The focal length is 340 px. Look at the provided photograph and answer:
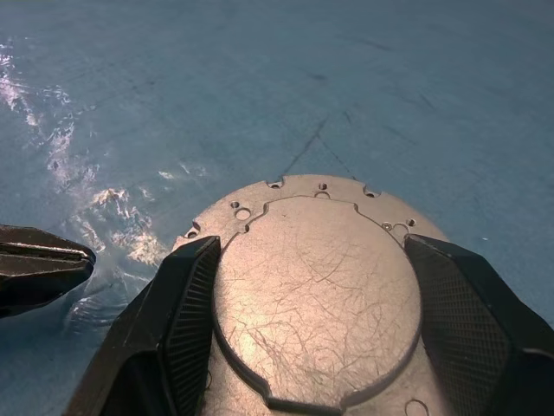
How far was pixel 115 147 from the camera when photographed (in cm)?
19.0

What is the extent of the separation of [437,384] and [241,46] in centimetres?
25.1

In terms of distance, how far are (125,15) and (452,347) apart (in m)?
0.325

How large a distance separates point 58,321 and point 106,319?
1.8 centimetres

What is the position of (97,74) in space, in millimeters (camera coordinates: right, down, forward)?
(-120, -92, 232)

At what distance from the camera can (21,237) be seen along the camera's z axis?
0.343 ft

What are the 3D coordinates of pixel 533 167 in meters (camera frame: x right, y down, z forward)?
(0.148, -0.023, 0.191)

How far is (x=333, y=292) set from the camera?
8.9 centimetres

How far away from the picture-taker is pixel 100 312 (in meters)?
0.133

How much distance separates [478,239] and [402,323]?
0.101m

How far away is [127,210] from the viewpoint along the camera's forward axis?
16.6cm

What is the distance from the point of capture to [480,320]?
6.7cm

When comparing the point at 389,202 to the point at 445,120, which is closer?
the point at 389,202

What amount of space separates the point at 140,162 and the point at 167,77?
79 mm

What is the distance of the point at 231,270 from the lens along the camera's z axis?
9.6 centimetres

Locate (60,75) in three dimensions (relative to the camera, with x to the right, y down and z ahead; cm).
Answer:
(-14.3, -9.0, 22.9)

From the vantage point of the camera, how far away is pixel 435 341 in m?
0.083

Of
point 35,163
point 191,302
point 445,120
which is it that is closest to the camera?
point 191,302

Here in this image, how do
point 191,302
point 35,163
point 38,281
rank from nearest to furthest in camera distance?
1. point 191,302
2. point 38,281
3. point 35,163

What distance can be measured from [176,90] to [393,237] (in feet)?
0.590

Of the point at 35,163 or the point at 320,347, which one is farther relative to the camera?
the point at 35,163

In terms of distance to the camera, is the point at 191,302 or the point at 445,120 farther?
the point at 445,120

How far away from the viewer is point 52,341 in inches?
4.92
